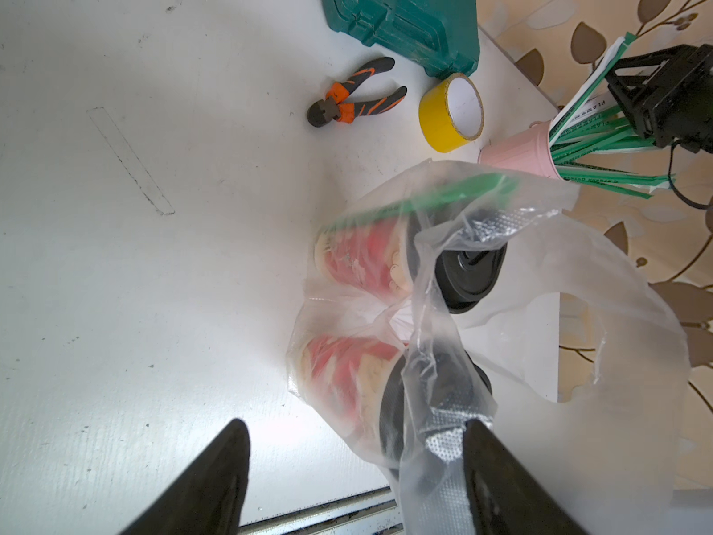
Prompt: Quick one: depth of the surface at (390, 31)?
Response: approx. 36.6 centimetres

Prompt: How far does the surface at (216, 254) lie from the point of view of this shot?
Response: approx. 27.9 centimetres

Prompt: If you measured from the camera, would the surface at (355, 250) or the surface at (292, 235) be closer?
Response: the surface at (355, 250)

